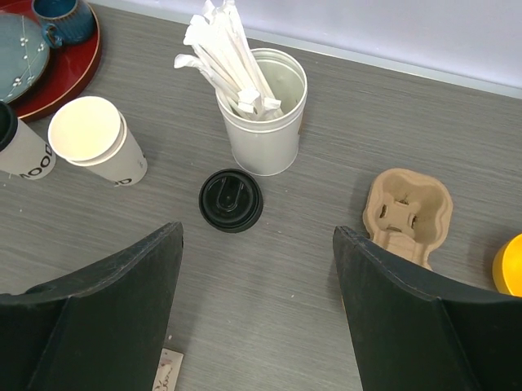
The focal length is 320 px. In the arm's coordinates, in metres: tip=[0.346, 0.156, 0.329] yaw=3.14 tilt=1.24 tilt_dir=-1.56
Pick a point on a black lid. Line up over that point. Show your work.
Black lid: at (231, 197)
Where the gripper would land: (268, 290)
Gap right in the picture: about -0.050 m
Gap up in the picture: about 0.118 m
Picture right, in the arm's axes = (cos(yaw), sin(yaw)) = (cos(3.14), sin(3.14)) = (-1.000, 0.002)
Picture up, in the arm's axes = (-sin(yaw), cos(yaw)) = (-0.002, -1.000)
Move = gap right * picture right + gap up * picture up = -0.050 * (-1.000, 0.002) + 0.118 * (-0.002, -1.000) = (0.050, -0.118) m
New position = tip + move = (0.346, 0.156) + (0.050, -0.118) = (0.396, 0.038) m
Distance to move = sqrt(0.050^2 + (-0.118)^2) = 0.128 m
Lined up to begin with (within 0.02 m)? 0.128 >= 0.02, so no
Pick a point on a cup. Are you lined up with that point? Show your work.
Cup: at (90, 133)
Where the gripper would land: (268, 290)
Gap right in the picture: about -0.212 m
Gap up in the picture: about 0.169 m
Picture right, in the arm's axes = (cos(yaw), sin(yaw)) = (cos(3.14), sin(3.14)) = (-1.000, 0.002)
Picture up, in the arm's axes = (-sin(yaw), cos(yaw)) = (-0.002, -1.000)
Move = gap right * picture right + gap up * picture up = -0.212 * (-1.000, 0.002) + 0.169 * (-0.002, -1.000) = (0.212, -0.169) m
New position = tip + move = (0.346, 0.156) + (0.212, -0.169) = (0.558, -0.013) m
Distance to move = sqrt(0.212^2 + (-0.169)^2) = 0.271 m
Lined up (within 0.02 m)? 0.271 >= 0.02, so no
